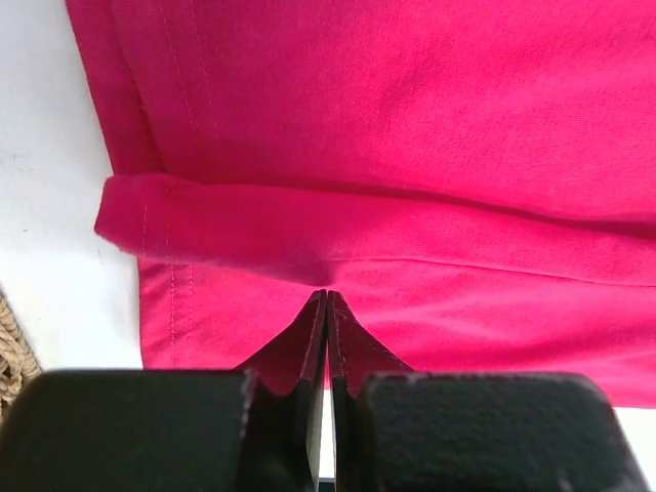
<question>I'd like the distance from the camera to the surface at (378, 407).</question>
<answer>Somewhere near 1.4 in.</answer>
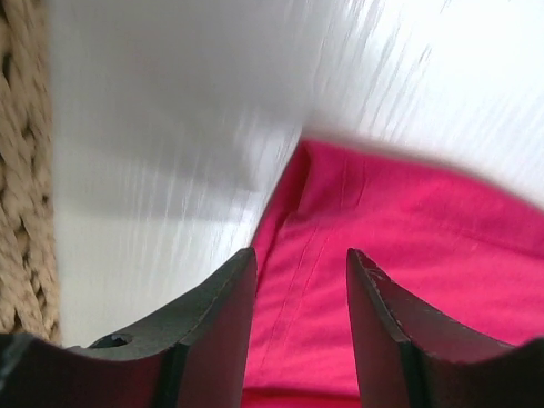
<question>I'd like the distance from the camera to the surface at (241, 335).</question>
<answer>Somewhere near 4.5 in.</answer>
